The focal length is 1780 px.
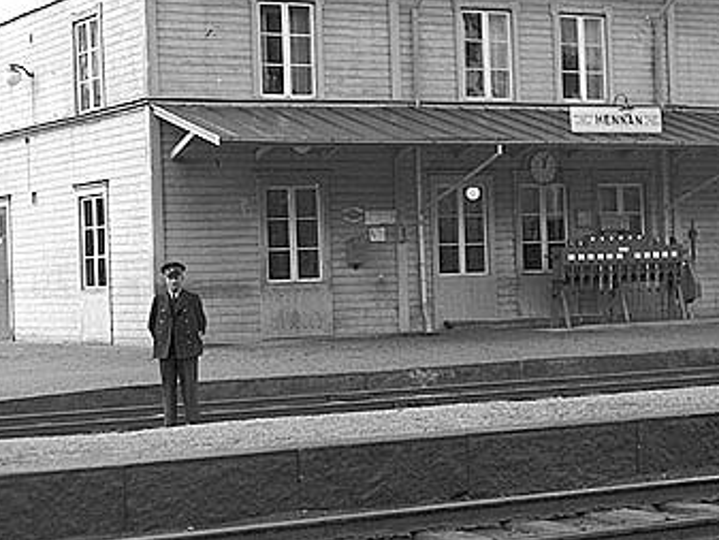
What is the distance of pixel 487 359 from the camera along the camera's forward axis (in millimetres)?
22957

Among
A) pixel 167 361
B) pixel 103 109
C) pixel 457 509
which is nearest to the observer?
pixel 457 509

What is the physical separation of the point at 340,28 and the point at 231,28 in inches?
71.8

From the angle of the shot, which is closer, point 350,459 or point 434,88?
point 350,459

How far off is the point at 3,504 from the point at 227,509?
150 cm

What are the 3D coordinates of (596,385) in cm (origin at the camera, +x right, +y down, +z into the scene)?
(269, 131, 2034)

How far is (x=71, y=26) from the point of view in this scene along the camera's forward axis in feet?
92.4

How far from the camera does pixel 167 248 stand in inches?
1006

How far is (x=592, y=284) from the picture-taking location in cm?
2888

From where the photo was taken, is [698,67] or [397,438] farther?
[698,67]

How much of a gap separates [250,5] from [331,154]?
2584 millimetres

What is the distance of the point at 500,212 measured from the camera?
29.0 metres

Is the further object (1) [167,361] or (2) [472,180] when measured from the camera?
(2) [472,180]

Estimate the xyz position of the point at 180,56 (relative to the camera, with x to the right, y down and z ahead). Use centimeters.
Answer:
(-261, -311, 2581)

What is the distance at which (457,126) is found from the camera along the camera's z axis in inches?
1052

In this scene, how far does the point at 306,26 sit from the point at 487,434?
15330 millimetres

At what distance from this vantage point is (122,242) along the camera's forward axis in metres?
26.4

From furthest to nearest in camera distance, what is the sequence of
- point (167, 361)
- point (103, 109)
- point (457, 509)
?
1. point (103, 109)
2. point (167, 361)
3. point (457, 509)

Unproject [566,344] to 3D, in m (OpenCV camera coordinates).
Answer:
(2.88, 1.04, 24.94)

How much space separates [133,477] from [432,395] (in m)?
8.56

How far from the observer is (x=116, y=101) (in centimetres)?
2663

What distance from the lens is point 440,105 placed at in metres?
28.0

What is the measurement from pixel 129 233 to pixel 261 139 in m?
3.43
